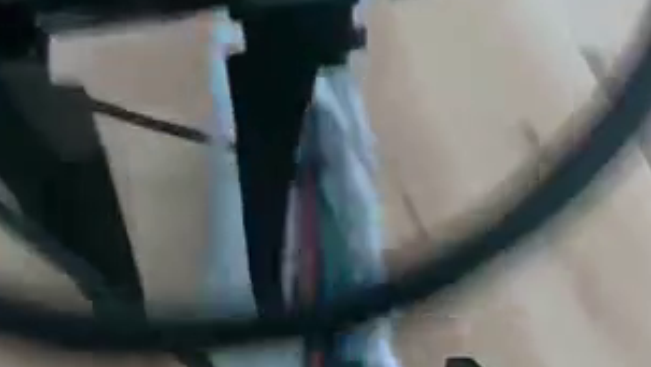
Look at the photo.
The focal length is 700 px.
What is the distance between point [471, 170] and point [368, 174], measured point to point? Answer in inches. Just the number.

2

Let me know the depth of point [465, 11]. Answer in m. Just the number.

0.36

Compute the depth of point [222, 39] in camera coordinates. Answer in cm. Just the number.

32

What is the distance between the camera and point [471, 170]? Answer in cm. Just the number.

29

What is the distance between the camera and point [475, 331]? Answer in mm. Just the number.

247

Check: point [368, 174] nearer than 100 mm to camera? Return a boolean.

false

